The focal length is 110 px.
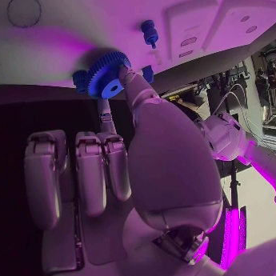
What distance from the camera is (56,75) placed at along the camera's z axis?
98mm

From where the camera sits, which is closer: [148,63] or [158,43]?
[158,43]

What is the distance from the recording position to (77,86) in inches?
4.67

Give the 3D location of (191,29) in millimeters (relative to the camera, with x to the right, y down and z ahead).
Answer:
(61, -93, 84)

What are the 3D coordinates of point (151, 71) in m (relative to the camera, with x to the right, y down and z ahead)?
(0.024, -0.095, 0.176)

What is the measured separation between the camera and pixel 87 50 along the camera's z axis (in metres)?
0.085

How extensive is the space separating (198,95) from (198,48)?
5.115ft

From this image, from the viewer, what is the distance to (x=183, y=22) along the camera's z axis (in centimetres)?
7.2

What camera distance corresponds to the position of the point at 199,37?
10.2cm

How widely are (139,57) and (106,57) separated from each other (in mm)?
59

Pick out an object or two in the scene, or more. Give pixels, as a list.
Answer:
- small blue gear (110, 74)

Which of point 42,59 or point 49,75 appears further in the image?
point 49,75

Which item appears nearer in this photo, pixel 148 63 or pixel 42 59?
pixel 42 59

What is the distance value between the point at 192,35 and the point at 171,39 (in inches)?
1.13

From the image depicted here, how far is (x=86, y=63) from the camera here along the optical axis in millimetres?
105

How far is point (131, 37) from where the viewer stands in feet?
0.296

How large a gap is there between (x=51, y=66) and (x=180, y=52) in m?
0.174

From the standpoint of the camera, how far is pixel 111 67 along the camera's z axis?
4.10 inches
